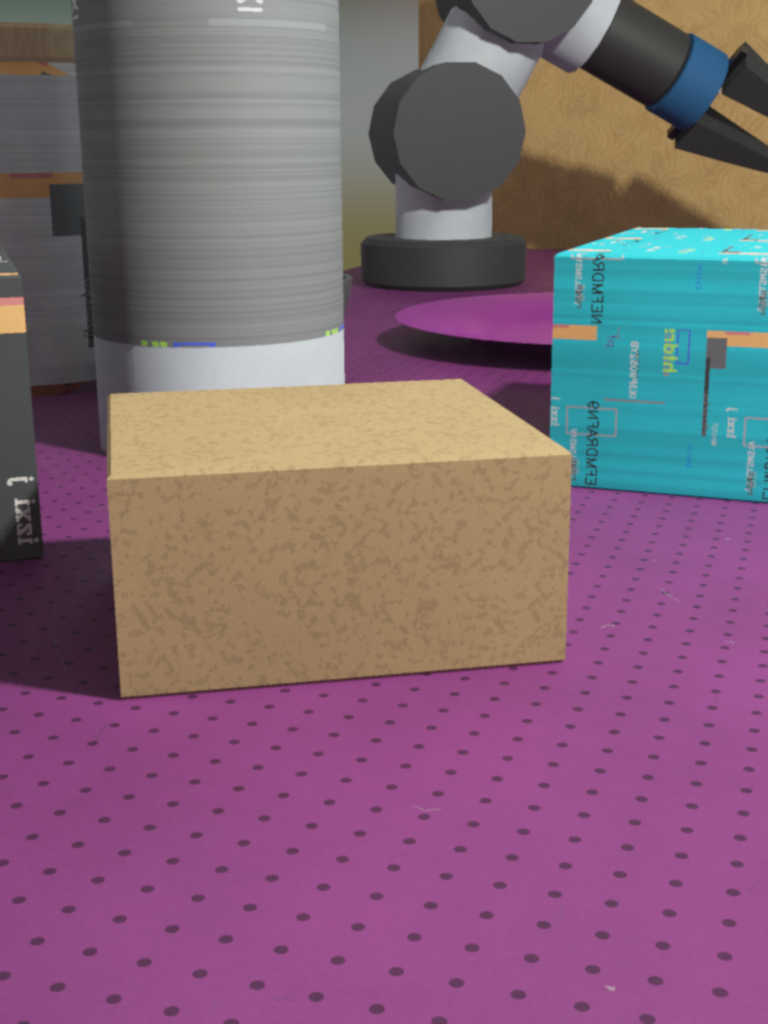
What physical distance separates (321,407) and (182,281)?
0.450ft

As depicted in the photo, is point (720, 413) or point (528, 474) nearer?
point (528, 474)

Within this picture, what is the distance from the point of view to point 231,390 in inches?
12.83

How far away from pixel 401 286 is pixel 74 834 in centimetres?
77.2

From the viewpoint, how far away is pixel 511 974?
171 mm

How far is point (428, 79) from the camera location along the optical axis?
0.907 metres

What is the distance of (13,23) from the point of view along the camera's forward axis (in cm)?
52.3

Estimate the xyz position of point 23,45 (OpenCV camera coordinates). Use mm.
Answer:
(-143, -185, 524)

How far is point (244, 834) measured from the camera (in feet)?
0.675

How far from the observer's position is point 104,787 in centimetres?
22.1

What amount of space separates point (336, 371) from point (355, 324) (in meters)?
0.325

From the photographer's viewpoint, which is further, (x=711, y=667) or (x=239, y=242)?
(x=239, y=242)

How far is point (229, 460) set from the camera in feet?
0.834

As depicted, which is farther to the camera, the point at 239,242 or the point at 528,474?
the point at 239,242

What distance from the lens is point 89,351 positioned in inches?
22.20

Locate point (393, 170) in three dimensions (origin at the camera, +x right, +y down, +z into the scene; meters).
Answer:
(0.007, -0.250, 0.967)

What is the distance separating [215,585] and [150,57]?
0.219 meters
